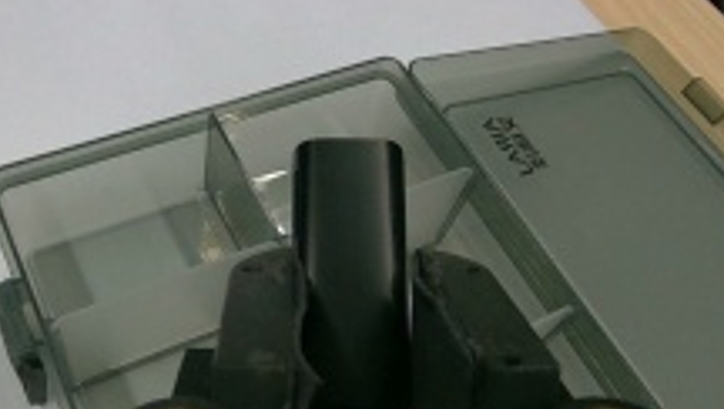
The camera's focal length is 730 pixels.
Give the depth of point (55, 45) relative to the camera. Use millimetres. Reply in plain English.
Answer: Looking through the camera, point (55, 45) is about 268 mm away.
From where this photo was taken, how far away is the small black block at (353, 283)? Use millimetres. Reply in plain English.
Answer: The z-distance from the camera to the small black block at (353, 283) is 90 mm.
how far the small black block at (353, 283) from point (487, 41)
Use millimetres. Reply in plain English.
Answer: The segment joining the small black block at (353, 283) and point (487, 41) has a length of 247 mm.
